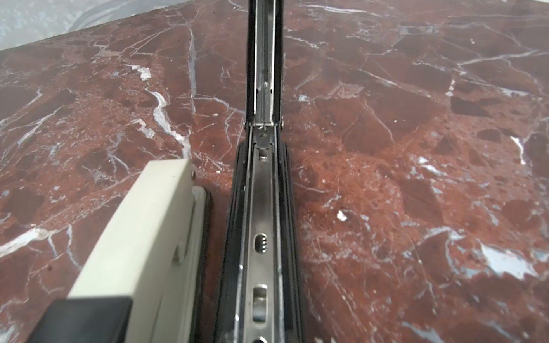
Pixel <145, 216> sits 10.3 cm from the camera.
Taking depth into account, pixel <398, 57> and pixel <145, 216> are 28.7 cm apart.
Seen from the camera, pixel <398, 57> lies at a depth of 29.0 cm.
